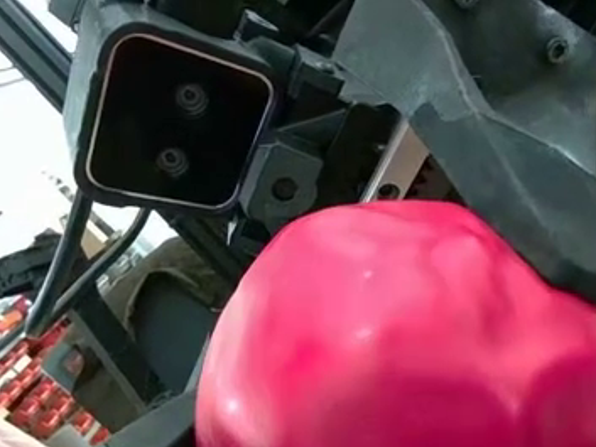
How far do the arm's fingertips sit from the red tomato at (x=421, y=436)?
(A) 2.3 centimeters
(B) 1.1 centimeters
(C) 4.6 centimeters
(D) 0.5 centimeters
C
